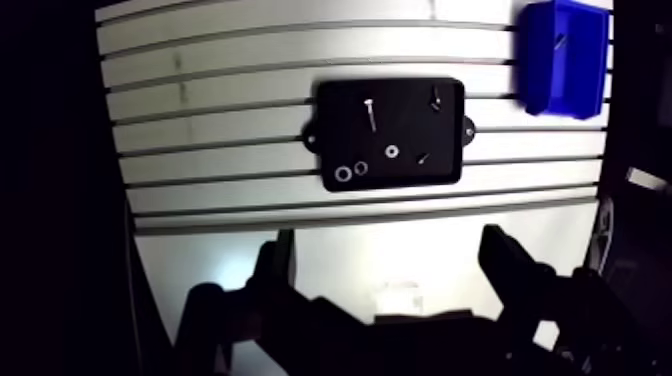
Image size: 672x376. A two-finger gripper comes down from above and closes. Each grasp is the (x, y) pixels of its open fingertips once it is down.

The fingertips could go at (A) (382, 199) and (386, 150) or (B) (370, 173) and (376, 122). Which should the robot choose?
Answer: A

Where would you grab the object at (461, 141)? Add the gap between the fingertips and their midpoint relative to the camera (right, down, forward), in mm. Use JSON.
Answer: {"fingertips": [[392, 163], [392, 191]], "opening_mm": 43, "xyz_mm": [101, -21, 539]}

